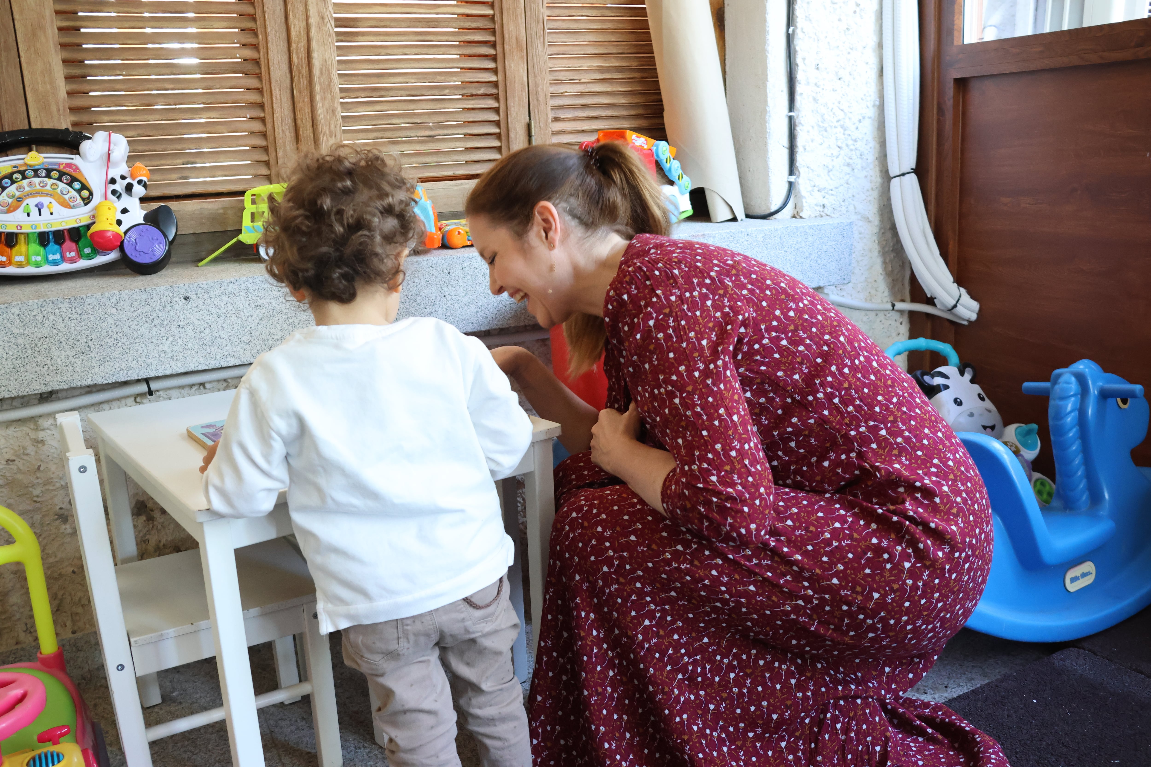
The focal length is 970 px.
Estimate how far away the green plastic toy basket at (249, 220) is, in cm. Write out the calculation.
Opposite edges: (198, 264), (287, 184)
Actual size ~ 22.5 cm
Size in the image = sqrt((287 - 198)**2 + (264 - 184)**2) = 120 px
Distance = focal length * actual size / size in the image = 970 * 22.5 / 120 = 181.9 cm
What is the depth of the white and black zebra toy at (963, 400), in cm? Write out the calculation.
Opposite edges: (944, 366), (995, 438)
Actual size ~ 18.9 cm
Size in the image = sqrt((995 - 944)**2 + (438 - 366)**2) = 88 px
Distance = focal length * actual size / size in the image = 970 * 18.9 / 88 = 208.3 cm
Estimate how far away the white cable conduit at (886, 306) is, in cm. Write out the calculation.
Opposite edges: (823, 297), (957, 315)
Actual size ~ 33.3 cm
Size in the image = sqrt((957 - 823)**2 + (315 - 297)**2) = 135 px
Distance = focal length * actual size / size in the image = 970 * 33.3 / 135 = 239.3 cm
